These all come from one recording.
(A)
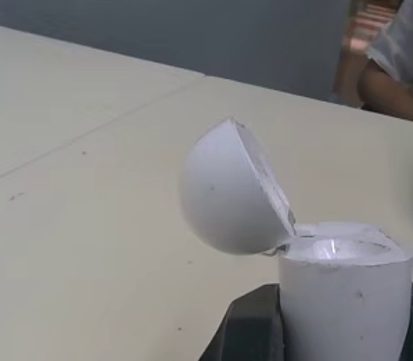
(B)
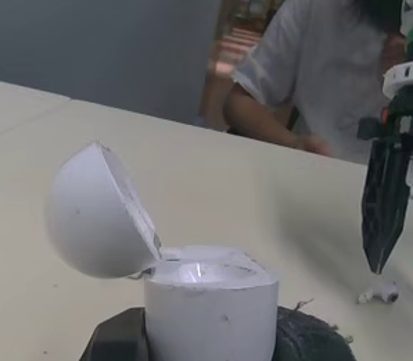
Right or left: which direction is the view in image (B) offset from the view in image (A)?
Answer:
Right.
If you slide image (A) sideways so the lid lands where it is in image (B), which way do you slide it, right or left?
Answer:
Left.
